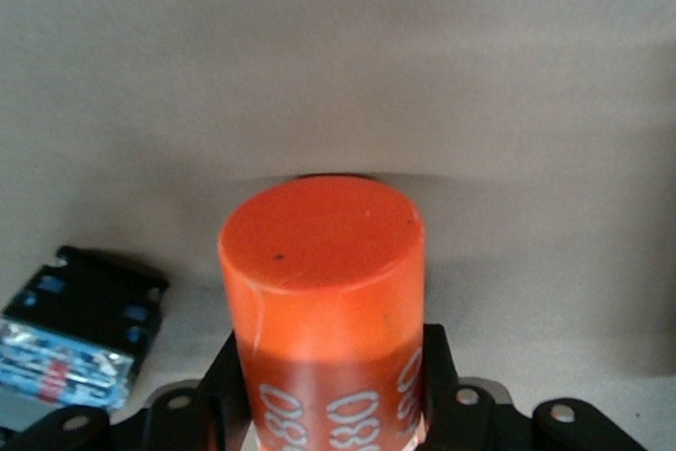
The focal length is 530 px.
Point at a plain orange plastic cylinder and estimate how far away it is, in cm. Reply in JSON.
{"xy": [321, 254], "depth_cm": 11.2}
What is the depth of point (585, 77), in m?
0.129
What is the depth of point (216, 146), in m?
0.135
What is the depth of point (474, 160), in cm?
13.9
